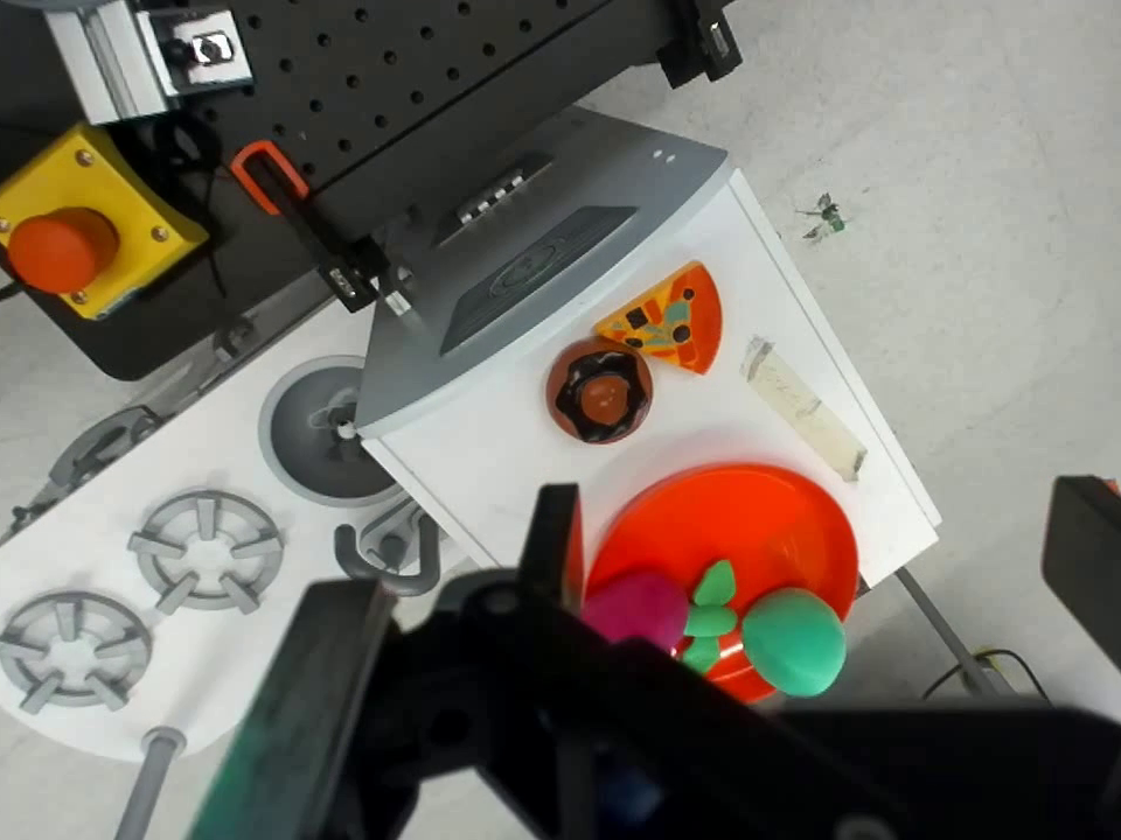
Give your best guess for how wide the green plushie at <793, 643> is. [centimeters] About 6.8 cm
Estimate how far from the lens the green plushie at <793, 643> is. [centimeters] About 53.2 cm
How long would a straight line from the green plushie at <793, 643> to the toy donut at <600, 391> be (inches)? About 8.0 in
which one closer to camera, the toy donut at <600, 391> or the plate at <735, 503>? The toy donut
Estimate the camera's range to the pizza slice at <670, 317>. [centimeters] About 47.1 cm
